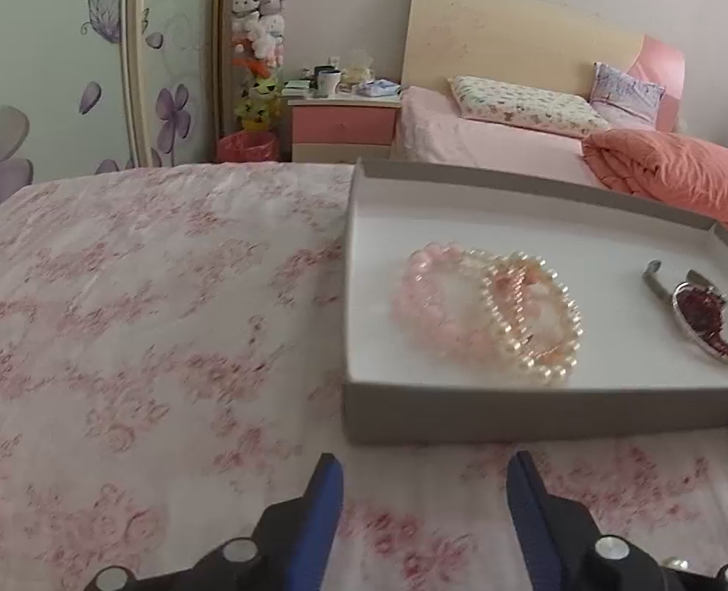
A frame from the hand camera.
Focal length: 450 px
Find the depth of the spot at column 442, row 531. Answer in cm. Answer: 13.5
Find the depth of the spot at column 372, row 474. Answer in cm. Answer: 15.3
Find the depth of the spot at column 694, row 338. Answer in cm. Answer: 21.1
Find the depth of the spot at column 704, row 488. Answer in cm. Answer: 14.1
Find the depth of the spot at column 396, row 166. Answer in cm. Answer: 30.7
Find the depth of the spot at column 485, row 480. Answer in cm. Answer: 15.1
